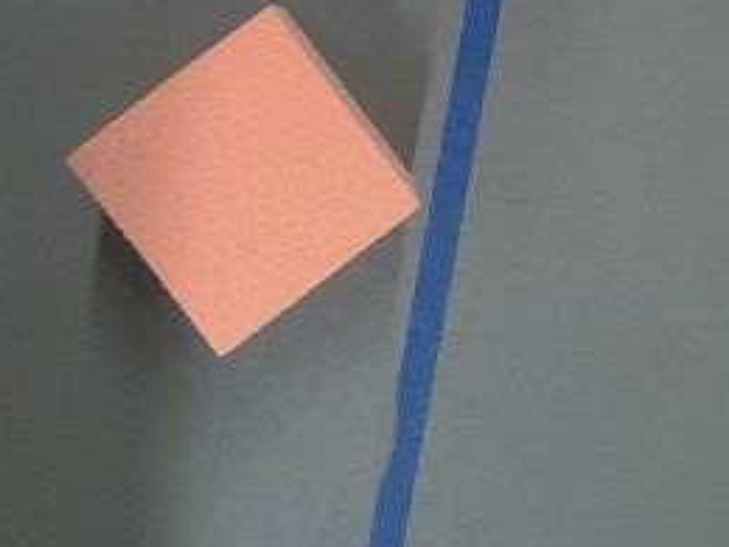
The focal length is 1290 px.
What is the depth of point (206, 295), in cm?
30.8
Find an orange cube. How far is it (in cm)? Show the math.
Position in the image: (248, 178)
Edges: (144, 256), (353, 99)
Span in pixels = √((353 − 144)² + (256 − 99)²) = 261 px
True span ≈ 6.2 cm
Distance from the camera = focal length × true span ÷ span in pixels = 1290 × 6.2 ÷ 261 = 30.6 cm
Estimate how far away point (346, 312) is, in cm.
37.3
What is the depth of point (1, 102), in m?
0.361
